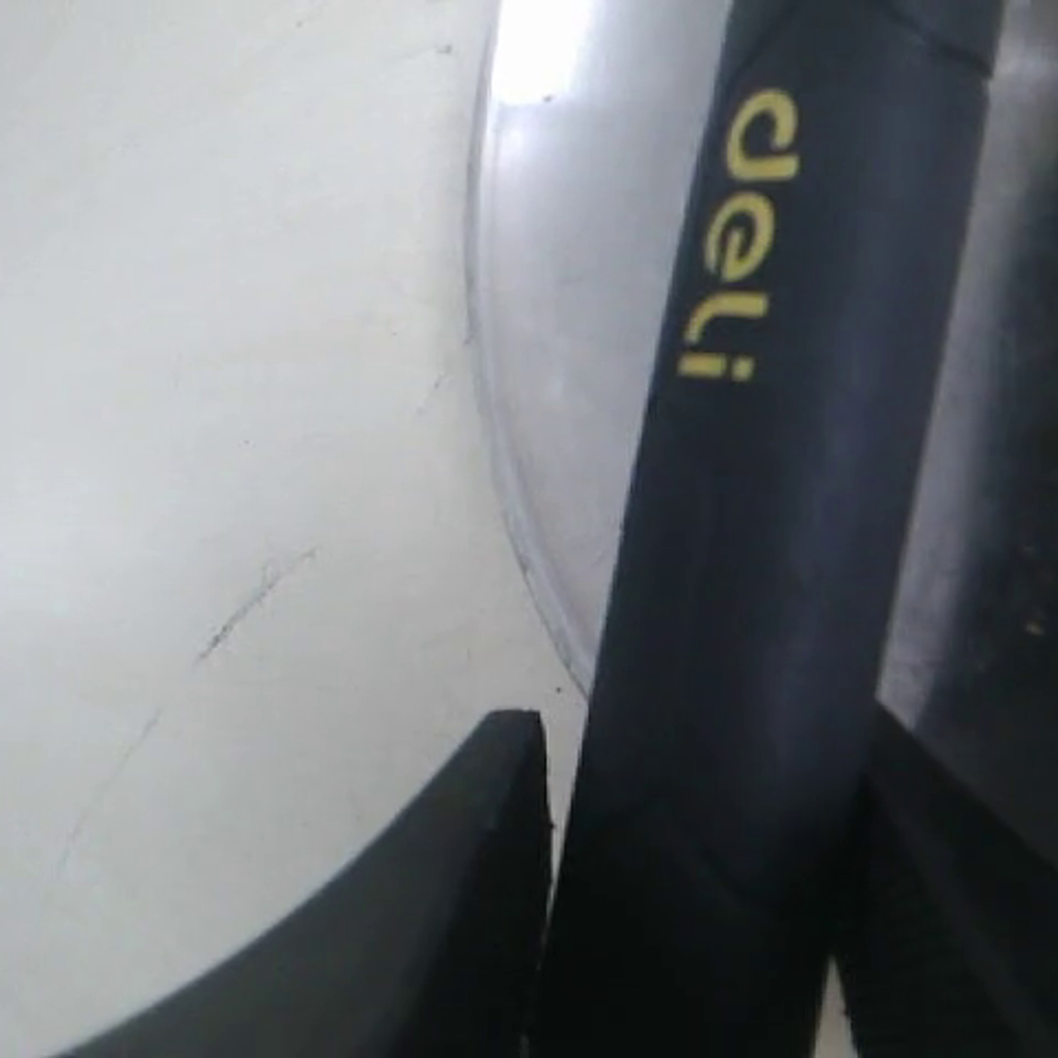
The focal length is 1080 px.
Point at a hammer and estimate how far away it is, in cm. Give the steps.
Location: (750, 552)
Endpoints: (629, 502), (899, 553)
Size in the image = sqrt((899 - 629)**2 + (553 - 502)**2) = 275 px
True size ~ 2.5 cm
Distance from the camera = focal length * true size / size in the image = 1080 * 2.5 / 275 = 9.8 cm
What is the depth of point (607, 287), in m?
0.162
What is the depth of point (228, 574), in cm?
26.6
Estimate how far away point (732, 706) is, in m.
0.091
